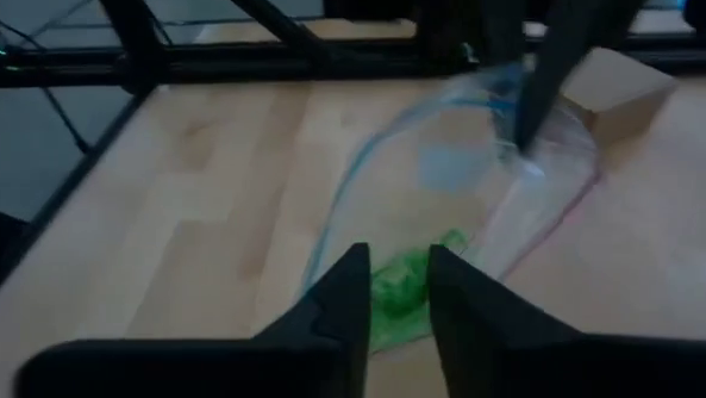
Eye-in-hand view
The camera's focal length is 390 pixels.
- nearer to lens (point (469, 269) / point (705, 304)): point (469, 269)
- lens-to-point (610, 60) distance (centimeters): 37.1
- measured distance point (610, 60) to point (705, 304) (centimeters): 23.9
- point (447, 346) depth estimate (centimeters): 8.4
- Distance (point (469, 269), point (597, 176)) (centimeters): 31.8
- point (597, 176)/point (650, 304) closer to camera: point (650, 304)
